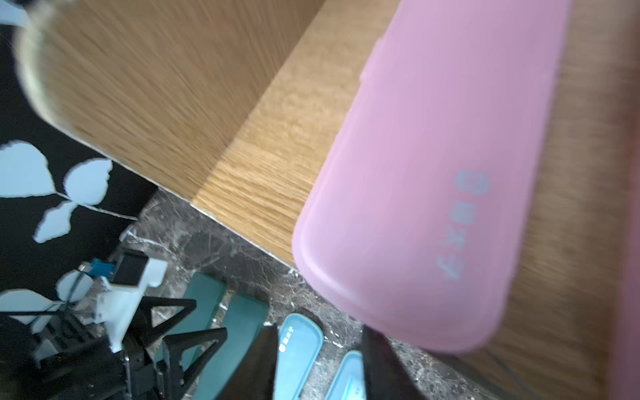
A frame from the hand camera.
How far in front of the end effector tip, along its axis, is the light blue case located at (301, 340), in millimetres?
Roughly 174 mm.
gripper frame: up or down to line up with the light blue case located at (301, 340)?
Shift down.
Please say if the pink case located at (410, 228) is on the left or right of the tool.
Right, as far as I can tell.
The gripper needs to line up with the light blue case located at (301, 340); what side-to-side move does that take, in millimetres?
Maybe 28 mm to the left.
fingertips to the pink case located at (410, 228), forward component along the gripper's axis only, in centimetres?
Approx. 1.3 cm.
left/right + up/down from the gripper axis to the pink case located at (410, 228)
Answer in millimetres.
It's 36 mm to the right and 40 mm up in the gripper's frame.
